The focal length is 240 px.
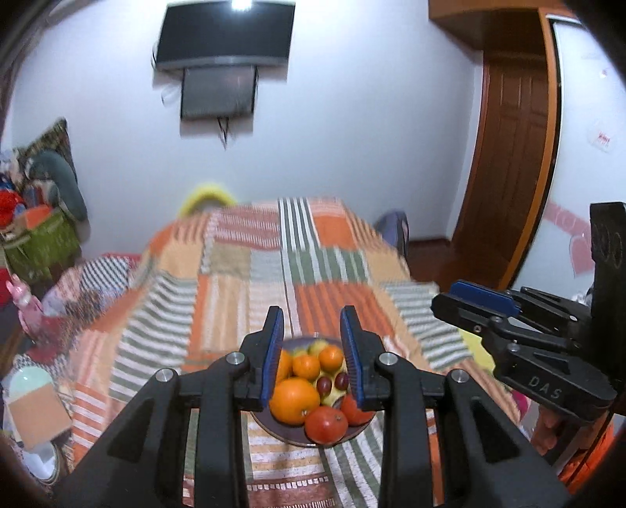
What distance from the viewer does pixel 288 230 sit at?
689mm

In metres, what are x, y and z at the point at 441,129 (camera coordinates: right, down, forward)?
(1.032, -0.994, 1.570)

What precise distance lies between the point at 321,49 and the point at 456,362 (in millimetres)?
1569

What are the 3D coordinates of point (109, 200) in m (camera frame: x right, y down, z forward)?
(-1.226, -0.311, 1.031)

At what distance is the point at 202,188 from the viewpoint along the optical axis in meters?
1.25

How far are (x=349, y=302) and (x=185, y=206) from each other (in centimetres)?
117.7

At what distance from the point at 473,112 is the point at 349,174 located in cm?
144.1

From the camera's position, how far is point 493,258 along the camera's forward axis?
1.65 meters

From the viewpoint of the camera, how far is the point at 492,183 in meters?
1.58

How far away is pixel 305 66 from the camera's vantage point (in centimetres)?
107.5

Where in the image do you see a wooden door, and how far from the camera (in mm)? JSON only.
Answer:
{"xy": [508, 164], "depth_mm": 1377}

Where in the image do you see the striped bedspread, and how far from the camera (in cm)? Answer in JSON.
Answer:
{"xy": [250, 289], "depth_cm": 49.3}

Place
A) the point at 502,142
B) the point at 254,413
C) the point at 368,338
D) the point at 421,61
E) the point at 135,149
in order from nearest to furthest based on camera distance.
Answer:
the point at 368,338, the point at 254,413, the point at 135,149, the point at 421,61, the point at 502,142

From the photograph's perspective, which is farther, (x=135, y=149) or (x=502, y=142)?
(x=502, y=142)

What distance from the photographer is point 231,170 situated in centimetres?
126.2

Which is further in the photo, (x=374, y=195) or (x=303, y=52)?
(x=374, y=195)

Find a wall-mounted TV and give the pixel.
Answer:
(222, 35)

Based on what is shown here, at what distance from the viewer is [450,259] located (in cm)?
198.1

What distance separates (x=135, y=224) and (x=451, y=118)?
97.18 inches

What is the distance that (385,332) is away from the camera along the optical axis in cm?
41.7
